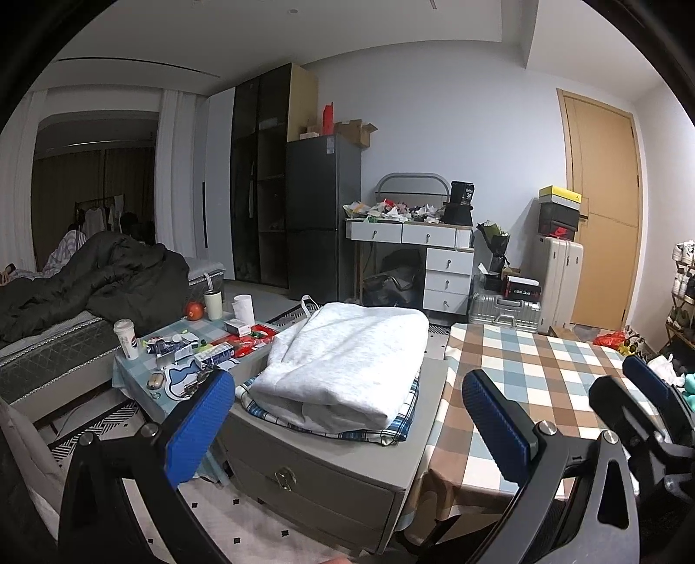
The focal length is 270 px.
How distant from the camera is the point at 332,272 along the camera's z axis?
194.9 cm

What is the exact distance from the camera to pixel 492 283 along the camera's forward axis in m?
1.495

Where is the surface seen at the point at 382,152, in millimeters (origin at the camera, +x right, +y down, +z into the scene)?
(289, -1218, 1995)

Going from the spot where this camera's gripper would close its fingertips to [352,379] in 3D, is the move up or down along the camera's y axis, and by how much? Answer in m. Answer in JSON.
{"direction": "down", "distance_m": 0.049}

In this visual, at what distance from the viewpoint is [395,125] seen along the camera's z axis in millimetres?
1884

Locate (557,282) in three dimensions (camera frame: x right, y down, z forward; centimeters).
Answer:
(130.9, -10.5, 130.8)

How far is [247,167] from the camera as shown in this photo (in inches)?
80.12

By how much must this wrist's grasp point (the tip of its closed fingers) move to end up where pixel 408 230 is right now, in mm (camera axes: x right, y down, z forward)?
(390, -482, 1542)

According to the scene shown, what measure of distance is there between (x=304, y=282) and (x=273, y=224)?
22.08 inches

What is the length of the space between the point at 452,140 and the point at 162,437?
2.315 metres

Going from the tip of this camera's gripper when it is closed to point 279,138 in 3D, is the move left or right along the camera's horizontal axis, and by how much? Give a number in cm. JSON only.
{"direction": "left", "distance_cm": 54.8}

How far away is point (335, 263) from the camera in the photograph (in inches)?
75.54

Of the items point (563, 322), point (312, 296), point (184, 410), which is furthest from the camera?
point (312, 296)

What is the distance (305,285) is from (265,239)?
548 millimetres

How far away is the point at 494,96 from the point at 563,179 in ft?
2.886

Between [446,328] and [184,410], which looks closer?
[184,410]

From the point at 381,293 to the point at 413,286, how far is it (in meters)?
0.236

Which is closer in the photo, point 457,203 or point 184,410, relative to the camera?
point 184,410

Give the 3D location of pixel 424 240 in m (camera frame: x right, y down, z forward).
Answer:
(0.491, -0.378, 1.656)

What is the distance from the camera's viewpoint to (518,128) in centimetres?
150.8

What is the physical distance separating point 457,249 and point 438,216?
0.280 meters

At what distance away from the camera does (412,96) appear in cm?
174.3

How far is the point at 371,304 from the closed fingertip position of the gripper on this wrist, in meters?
1.899

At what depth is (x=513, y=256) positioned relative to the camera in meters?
1.818

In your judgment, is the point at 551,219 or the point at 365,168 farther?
the point at 365,168

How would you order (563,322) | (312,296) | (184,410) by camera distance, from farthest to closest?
(312,296), (563,322), (184,410)

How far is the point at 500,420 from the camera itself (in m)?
0.077
